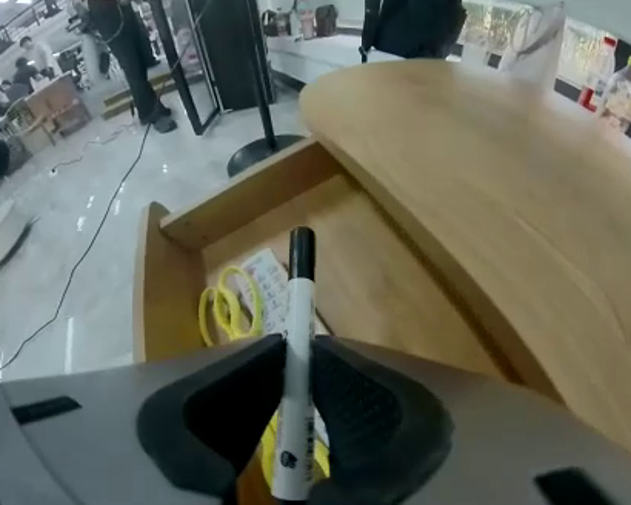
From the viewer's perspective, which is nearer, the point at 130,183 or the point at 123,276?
the point at 123,276

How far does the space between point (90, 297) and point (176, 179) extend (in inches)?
25.56

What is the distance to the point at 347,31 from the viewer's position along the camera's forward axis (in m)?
1.050

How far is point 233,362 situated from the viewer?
78mm

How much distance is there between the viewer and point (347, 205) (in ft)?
0.905

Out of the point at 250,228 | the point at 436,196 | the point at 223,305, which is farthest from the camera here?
the point at 250,228

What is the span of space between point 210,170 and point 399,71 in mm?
939

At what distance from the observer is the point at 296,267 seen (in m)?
0.132

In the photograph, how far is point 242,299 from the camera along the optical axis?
22.7 centimetres

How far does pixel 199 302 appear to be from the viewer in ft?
0.812

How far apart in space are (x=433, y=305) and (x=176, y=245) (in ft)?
0.949

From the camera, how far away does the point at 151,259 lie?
20.3 cm

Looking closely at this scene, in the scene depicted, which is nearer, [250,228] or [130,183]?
[250,228]

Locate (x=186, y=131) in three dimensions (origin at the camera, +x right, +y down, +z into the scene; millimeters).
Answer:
(-848, -785, 1273)

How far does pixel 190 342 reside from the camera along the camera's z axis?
19.8 cm

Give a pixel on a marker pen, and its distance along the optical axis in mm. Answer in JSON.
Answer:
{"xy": [300, 282], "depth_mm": 128}

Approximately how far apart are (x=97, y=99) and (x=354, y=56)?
11.541ft

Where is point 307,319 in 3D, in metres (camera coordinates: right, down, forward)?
(-0.004, 0.035, 0.121)
